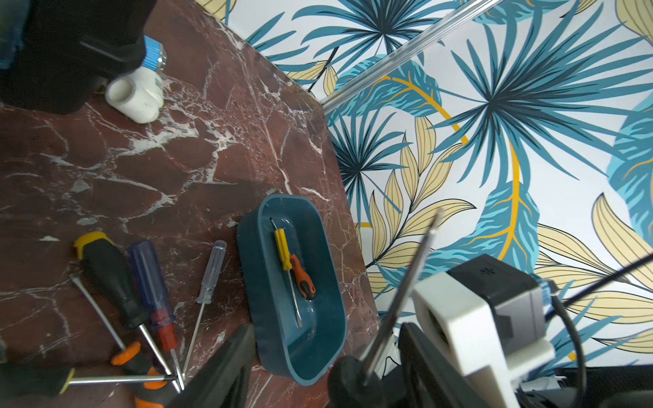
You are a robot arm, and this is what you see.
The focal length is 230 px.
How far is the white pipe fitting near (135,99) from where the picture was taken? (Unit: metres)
about 0.239 metres
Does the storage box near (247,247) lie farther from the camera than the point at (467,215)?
no
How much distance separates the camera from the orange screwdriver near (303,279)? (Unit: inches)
about 16.1 inches
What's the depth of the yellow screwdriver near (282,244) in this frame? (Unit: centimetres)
about 39.3 centimetres
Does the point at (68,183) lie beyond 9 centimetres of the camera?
yes
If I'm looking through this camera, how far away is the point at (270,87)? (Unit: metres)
about 0.558 metres
